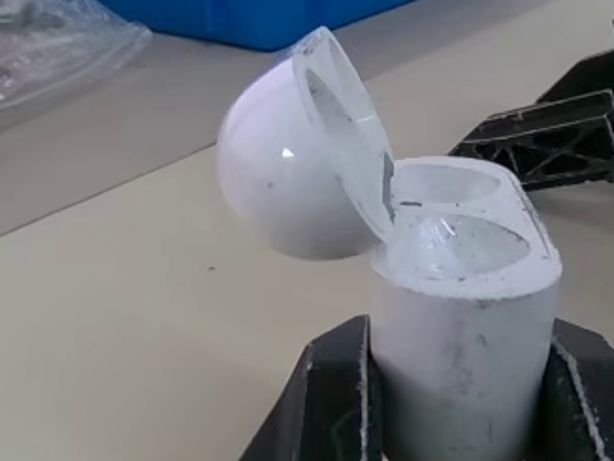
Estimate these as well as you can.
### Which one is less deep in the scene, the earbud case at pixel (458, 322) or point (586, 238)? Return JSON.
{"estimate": "earbud case at pixel (458, 322)"}

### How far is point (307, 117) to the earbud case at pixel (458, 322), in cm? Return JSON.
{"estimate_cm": 2.3}

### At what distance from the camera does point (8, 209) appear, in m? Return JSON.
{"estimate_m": 0.267}

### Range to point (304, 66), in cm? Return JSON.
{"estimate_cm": 7.3}

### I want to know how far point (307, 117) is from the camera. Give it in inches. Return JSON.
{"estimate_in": 2.6}

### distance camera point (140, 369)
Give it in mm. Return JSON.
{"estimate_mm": 184}

